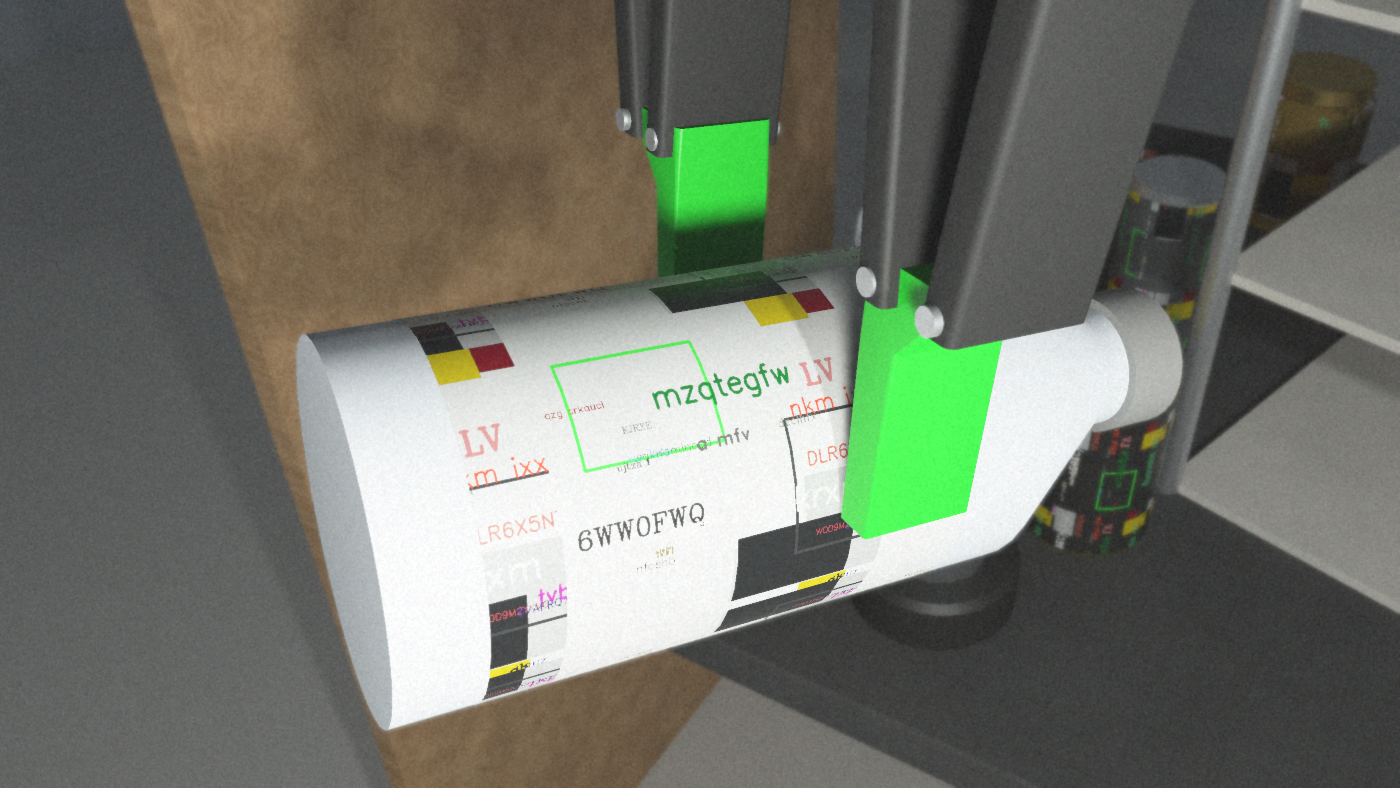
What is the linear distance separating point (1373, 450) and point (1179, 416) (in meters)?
0.147

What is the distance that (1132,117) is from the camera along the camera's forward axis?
0.156 meters

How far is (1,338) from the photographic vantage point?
224.5cm

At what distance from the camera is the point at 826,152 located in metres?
1.340

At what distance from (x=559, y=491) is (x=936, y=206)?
0.227 feet

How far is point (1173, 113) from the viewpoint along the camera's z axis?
107.86 inches

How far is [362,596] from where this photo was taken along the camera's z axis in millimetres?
193

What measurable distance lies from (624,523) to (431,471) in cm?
3.1

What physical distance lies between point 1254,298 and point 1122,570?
0.315 meters

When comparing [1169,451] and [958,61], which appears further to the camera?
[1169,451]

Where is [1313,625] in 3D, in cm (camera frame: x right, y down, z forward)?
(32.7, 12.3, 65.4)

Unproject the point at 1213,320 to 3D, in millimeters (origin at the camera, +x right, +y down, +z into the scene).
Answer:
(277, -40, 662)

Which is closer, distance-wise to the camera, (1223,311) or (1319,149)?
(1223,311)

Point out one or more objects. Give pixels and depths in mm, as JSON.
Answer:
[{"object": "can", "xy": [1167, 234], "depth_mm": 791}]

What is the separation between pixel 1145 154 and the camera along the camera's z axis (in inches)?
41.94

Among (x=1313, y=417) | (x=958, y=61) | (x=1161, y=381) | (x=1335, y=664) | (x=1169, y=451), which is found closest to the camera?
(x=958, y=61)

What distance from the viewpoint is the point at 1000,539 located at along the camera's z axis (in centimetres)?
23.4

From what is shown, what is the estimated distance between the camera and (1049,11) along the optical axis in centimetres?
14.0
